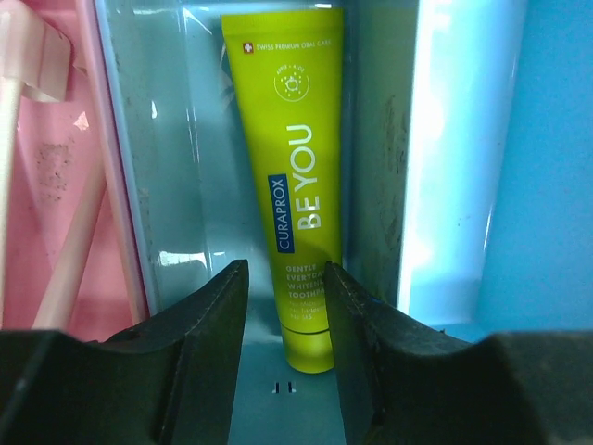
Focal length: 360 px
Between pixel 319,64 and pixel 300,344, which is further from where the shot was taken? Pixel 300,344 is the more distant one.
Would you say pixel 405,339 lies more than 9 centimetres from where the camera is? Write 1 for yes and 0 for no. 0
Estimate the true distance between pixel 405,339 and pixel 300,344. Straight line: 9.9 centimetres.
depth from camera for pixel 592,198 It's 12.5 centimetres away.
